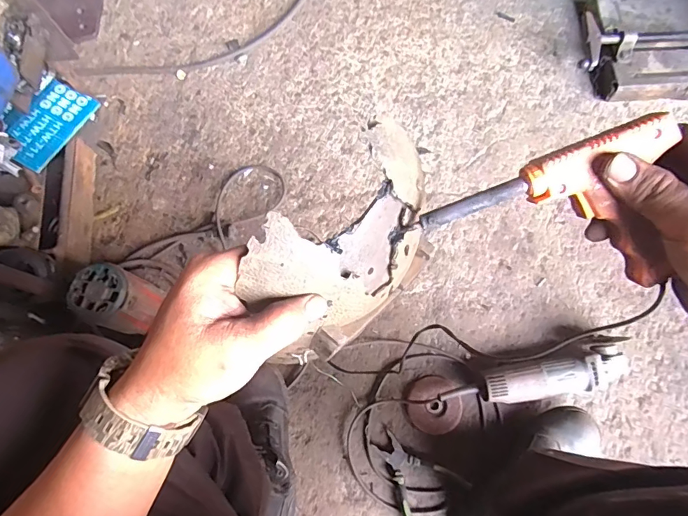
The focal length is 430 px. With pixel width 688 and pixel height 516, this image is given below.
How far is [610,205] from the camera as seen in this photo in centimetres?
26.9

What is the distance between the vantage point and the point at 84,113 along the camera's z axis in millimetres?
849

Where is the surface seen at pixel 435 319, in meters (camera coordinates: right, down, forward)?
(0.171, 0.115, 0.809)

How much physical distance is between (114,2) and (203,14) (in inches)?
9.20

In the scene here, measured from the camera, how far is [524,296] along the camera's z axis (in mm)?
819

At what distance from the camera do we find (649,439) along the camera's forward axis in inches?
29.10

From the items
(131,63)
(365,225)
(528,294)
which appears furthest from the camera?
(131,63)

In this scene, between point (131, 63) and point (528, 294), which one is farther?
point (131, 63)

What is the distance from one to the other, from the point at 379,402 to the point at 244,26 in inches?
36.19

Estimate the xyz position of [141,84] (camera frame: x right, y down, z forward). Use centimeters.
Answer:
(-46.7, -39.9, 99.0)

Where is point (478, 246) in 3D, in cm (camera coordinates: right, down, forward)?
(26.4, -2.2, 84.9)

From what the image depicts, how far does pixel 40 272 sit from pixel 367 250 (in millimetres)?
702

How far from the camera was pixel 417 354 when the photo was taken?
2.603ft

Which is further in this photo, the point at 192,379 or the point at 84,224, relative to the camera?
the point at 84,224

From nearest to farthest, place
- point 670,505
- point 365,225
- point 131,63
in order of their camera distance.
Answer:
point 365,225 → point 670,505 → point 131,63

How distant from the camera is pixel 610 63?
0.911 meters

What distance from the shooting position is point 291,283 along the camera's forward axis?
256mm

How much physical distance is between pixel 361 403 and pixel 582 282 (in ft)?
1.572

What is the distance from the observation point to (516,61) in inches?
38.49

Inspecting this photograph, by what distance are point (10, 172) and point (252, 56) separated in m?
0.556

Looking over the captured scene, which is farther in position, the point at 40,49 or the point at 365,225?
the point at 40,49

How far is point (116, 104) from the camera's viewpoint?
97.0cm

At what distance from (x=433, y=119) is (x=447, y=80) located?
106mm
